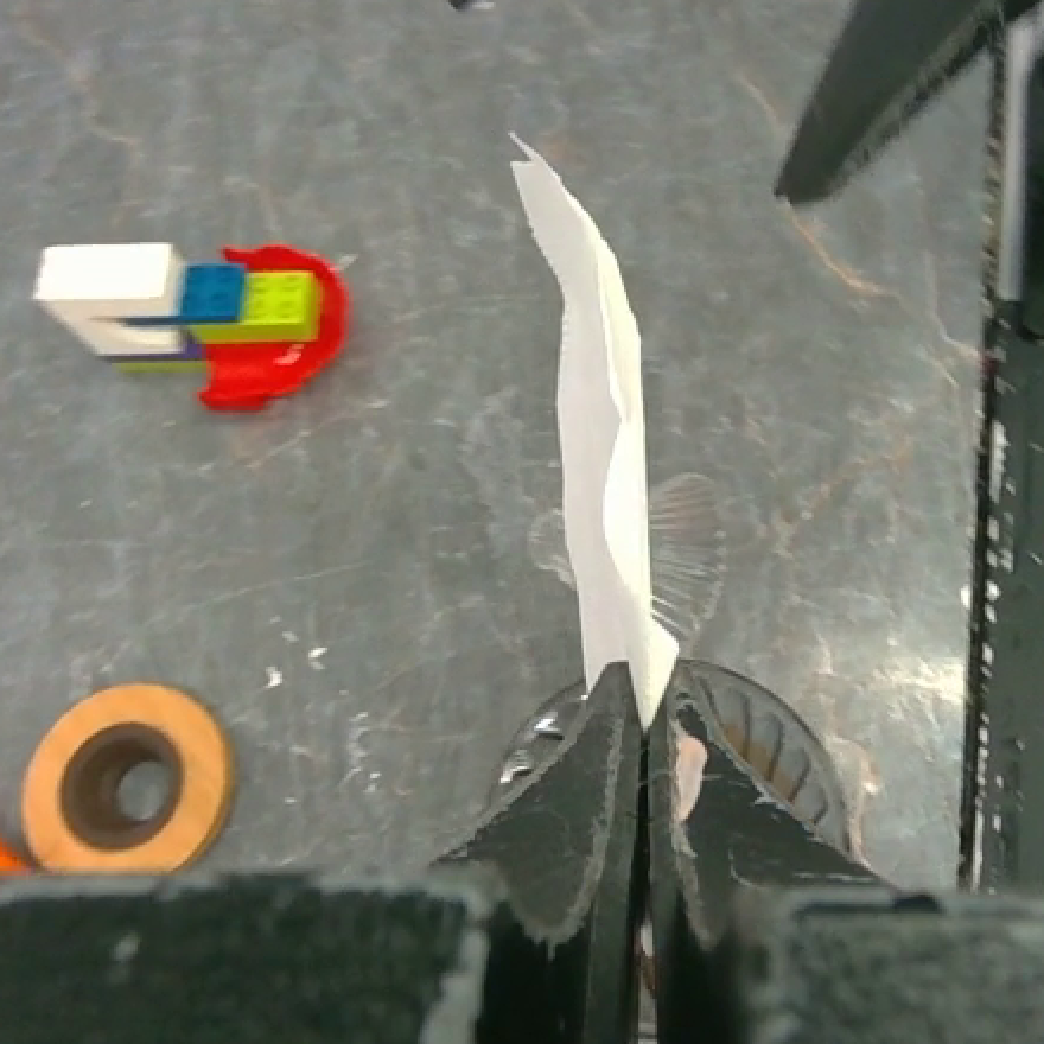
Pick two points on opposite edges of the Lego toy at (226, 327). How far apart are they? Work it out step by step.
Real size ≈ 14.6 cm
Endpoints: (62, 324), (344, 330)
Size in pixels = sqrt((344 - 62)^2 + (330 - 324)^2) = 282 px
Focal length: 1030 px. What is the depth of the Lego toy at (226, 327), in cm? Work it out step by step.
Depth = focal length * real size / size in pixels = 1030 * 14.6 / 282 = 53.3 cm
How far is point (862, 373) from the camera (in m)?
0.57
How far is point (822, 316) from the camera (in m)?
0.58
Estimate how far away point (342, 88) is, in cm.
65.0
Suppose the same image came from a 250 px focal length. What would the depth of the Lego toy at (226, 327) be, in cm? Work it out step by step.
Depth = focal length * real size / size in pixels = 250 * 14.6 / 282 = 12.9 cm
